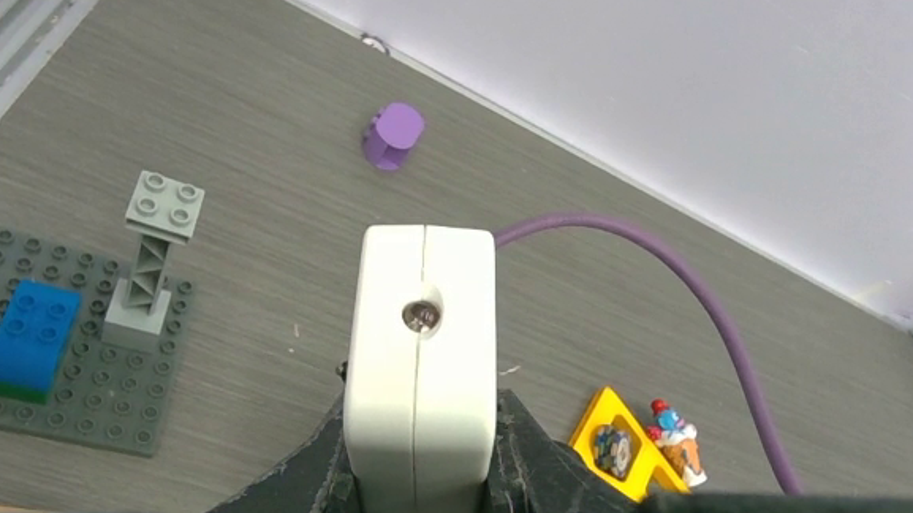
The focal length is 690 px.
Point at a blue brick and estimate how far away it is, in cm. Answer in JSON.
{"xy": [30, 336], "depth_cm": 37.0}
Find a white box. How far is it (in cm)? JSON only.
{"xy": [421, 336], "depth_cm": 9.2}
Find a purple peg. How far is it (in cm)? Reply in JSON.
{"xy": [393, 135], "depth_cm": 62.0}
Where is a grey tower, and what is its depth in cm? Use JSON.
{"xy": [155, 255], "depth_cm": 37.7}
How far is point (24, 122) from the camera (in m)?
0.49
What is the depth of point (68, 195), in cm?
47.4
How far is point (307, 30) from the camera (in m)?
0.69
